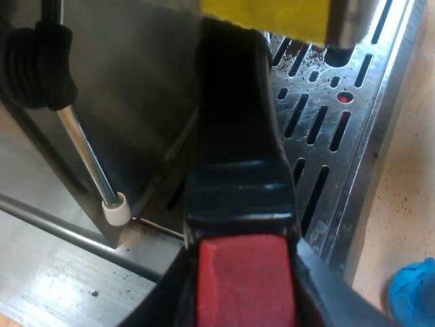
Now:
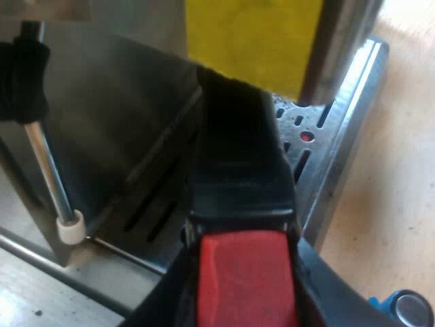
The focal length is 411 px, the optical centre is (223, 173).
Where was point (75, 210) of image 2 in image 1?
[117, 193]
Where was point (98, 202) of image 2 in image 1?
[140, 184]
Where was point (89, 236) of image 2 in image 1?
[134, 217]
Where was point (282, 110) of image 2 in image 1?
[316, 73]
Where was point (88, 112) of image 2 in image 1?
[118, 94]
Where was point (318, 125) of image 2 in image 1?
[356, 85]
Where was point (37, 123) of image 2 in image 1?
[68, 108]
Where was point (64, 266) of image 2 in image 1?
[114, 247]
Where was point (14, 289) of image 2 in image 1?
[70, 272]
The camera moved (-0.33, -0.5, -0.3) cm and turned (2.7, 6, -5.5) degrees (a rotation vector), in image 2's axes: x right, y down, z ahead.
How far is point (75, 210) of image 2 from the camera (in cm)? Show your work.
Match in image 1: (117, 193)
Lens distortion: small
Without the rotation = (117, 193) rotated by (-2.7, -6, 5.5) degrees = (67, 201)
Shift in y = 201 - 210 = -9 px, too small to triangulate
Estimated depth: about 21.8 cm
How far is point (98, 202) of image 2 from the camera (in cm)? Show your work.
Match in image 1: (140, 184)
Lens distortion: small
Without the rotation = (140, 184) rotated by (-2.7, -6, 5.5) degrees = (92, 194)
Shift in y = 194 - 202 = -8 px, too small to triangulate
Estimated depth: about 25.0 cm
